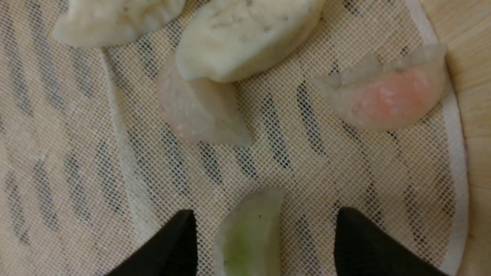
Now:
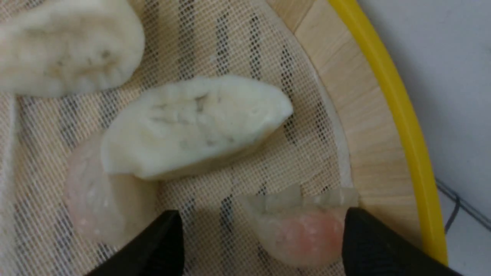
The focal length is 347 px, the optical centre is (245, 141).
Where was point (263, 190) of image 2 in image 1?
[335, 68]
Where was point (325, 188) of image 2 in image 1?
[404, 48]
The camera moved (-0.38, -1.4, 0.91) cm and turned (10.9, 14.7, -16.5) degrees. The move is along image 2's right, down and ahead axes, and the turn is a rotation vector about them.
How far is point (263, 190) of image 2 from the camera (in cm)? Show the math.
Same point in image 1: (335, 68)
Lens distortion: small
With the camera's turn undone = (335, 68) rotated by (-10.9, -14.7, 16.5) degrees = (251, 150)
Shift in y = 150 - 190 = -40 px
Pixels from centre = 150 - 141 = 9 px
Depth = (focal length × move down - pixels from centre × move ahead) / shift = (347 × (-1.4) - 9 × 0.91) / (-40) = (-485.8 - 8.19) / (-40) = -493.99 / (-40) = 12.3 cm
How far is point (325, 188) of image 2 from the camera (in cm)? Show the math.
Same point in image 1: (404, 48)
Lens distortion: small
With the camera's turn undone = (404, 48) rotated by (-10.9, -14.7, 16.5) degrees = (313, 152)
Shift in y = 152 - 188 = -36 px
Pixels from centre = 152 - 141 = 11 px
Depth = (focal length × move down - pixels from centre × move ahead) / shift = (347 × (-1.4) - 11 × 0.91) / (-36) = (-485.8 - 10.01) / (-36) = -495.81 / (-36) = 13.8 cm
